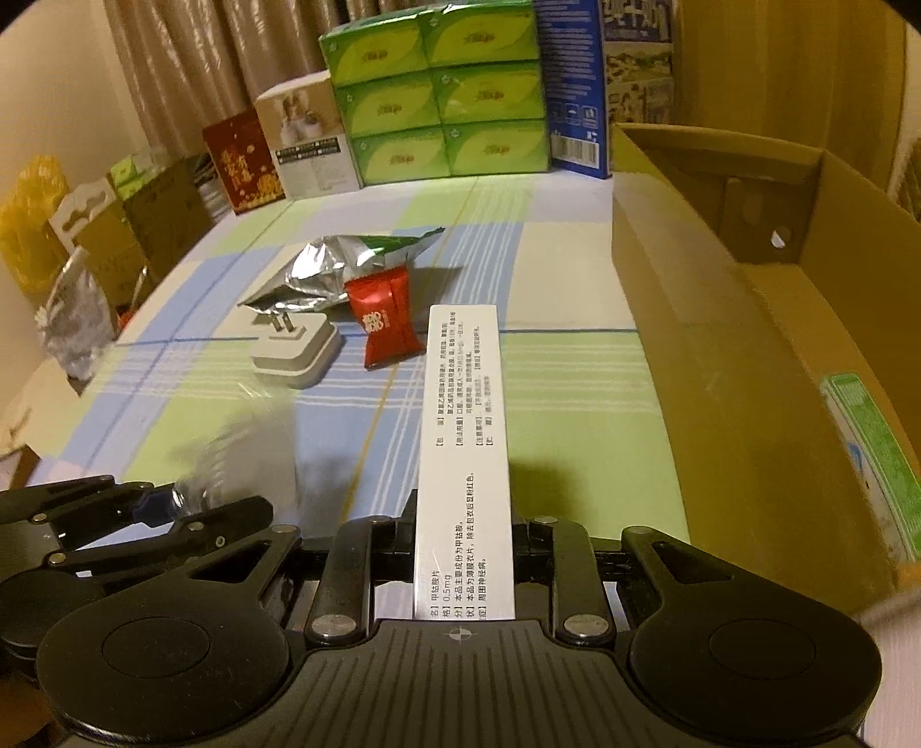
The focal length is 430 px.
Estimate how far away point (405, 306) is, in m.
0.307
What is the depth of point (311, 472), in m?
0.263
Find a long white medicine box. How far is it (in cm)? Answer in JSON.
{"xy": [464, 454], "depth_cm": 10.8}
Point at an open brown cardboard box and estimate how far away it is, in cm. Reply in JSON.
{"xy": [749, 323], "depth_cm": 12.1}
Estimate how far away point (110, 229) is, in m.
0.836
